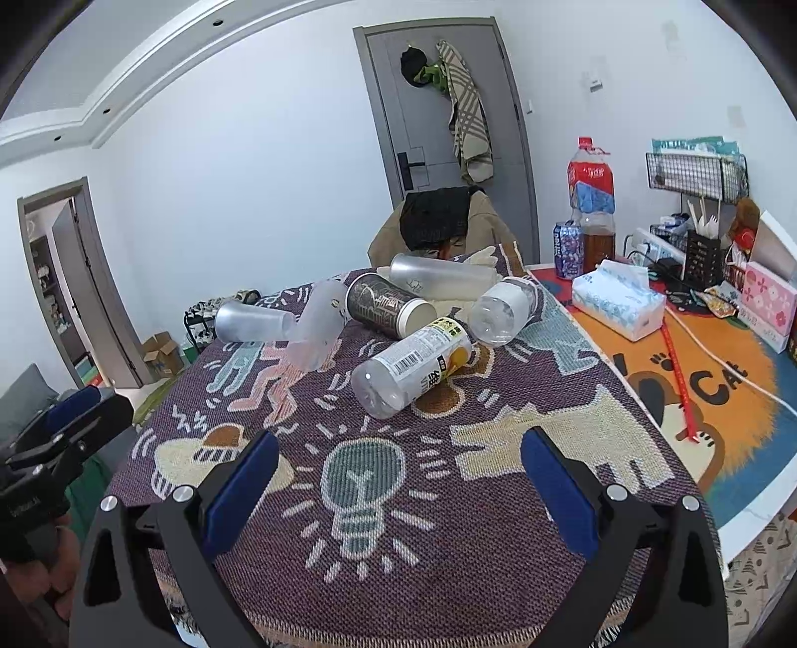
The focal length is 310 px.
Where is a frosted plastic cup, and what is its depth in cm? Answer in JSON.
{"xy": [438, 279], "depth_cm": 54.3}
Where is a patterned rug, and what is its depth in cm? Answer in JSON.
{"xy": [408, 530], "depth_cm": 20.5}
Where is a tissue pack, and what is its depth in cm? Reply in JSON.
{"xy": [615, 293], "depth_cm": 35.7}
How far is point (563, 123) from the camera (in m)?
1.026
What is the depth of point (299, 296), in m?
0.671
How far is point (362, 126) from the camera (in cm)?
148.9
